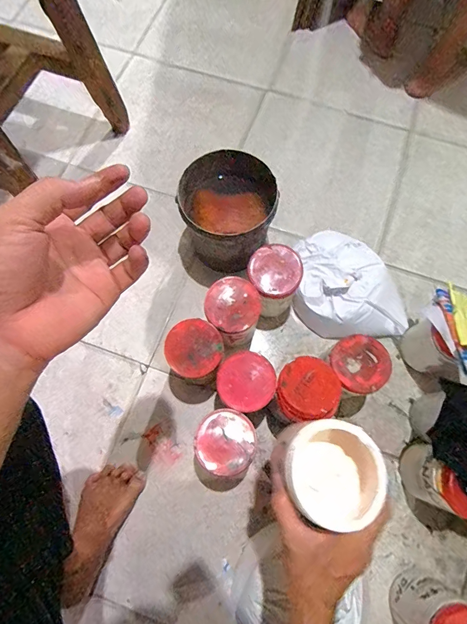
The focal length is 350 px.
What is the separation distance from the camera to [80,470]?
67.4 centimetres

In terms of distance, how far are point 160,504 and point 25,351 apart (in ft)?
1.834

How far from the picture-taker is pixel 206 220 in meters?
0.724

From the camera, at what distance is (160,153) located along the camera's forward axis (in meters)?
0.888

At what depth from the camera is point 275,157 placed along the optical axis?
2.945ft

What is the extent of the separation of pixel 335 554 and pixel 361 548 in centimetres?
2.8

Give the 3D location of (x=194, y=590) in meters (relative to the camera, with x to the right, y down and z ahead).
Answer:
(-0.069, 0.492, 0.624)

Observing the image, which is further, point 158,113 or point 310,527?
point 158,113

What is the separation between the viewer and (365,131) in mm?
933

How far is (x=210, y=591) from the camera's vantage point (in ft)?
2.038

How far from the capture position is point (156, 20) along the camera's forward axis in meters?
1.050

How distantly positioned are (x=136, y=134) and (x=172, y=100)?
0.140 meters

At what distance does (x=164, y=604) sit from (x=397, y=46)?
1399 mm

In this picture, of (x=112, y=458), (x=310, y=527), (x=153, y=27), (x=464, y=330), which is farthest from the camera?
(x=153, y=27)

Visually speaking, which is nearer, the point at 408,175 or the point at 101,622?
the point at 101,622

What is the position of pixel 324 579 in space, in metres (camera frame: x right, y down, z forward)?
(0.089, 0.261, 0.344)

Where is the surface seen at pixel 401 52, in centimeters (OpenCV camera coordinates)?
(45.7, -70.4, 95.8)

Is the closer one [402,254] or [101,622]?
[101,622]

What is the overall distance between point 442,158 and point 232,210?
0.605m

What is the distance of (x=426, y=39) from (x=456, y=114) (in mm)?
207

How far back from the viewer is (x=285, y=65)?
989mm

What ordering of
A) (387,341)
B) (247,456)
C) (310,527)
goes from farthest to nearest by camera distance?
(387,341) → (247,456) → (310,527)

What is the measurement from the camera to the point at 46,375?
2.402 ft
